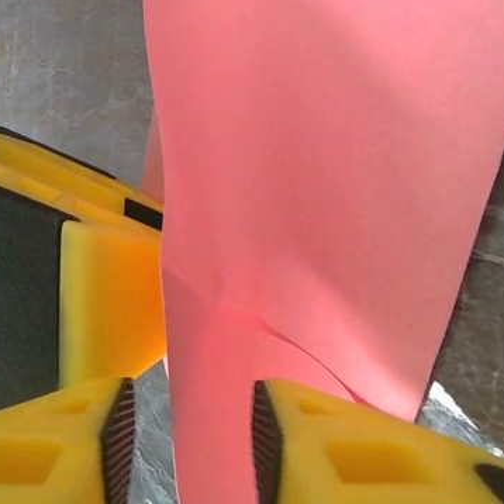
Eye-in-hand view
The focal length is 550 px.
Ignoring sideways offset, the pink sheet @ <348, 16> is ahead of the fingertips along the gripper's axis by 0.041 metres.
The TCP must translate sideways to align with the pink sheet @ <348, 16>, by 0.029 metres to the right.
Viewed through the wrist-mounted camera, the pink sheet @ <348, 16> is displaced vertically from the gripper's boresight by 0.057 metres up.
